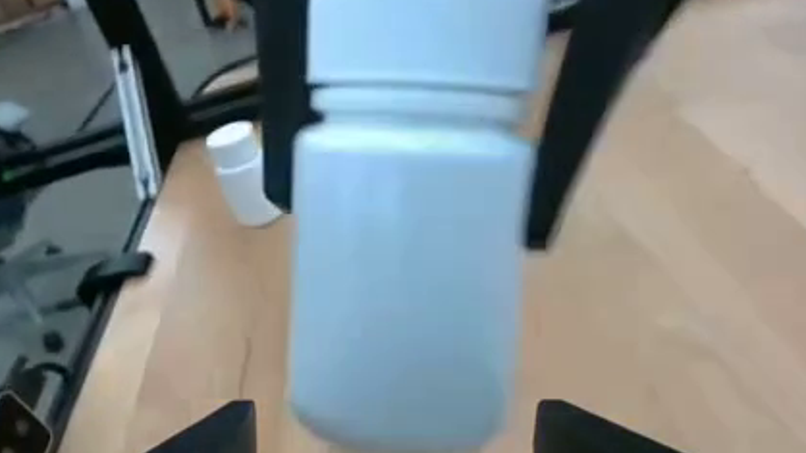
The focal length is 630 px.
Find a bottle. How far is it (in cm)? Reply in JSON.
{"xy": [427, 41], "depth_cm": 8.3}
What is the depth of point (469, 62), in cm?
8.4
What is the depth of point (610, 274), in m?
0.33
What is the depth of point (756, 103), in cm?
41.0
